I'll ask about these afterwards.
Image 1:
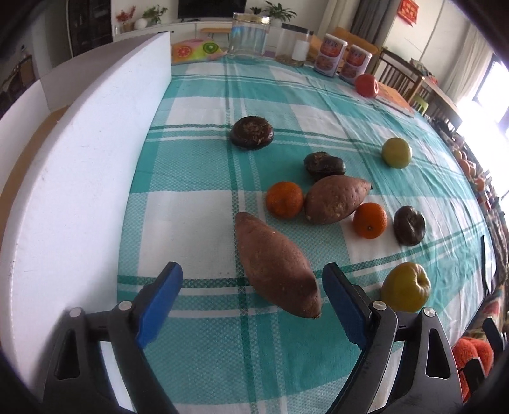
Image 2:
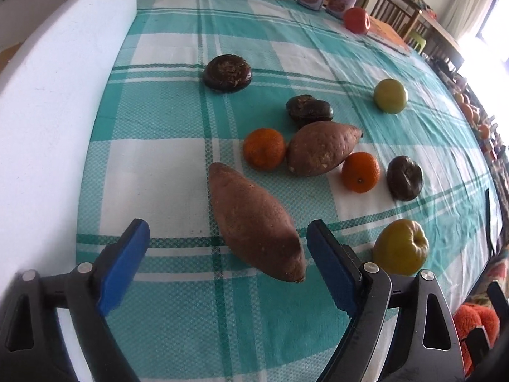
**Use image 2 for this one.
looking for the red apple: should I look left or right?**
Right

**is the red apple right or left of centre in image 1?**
Right

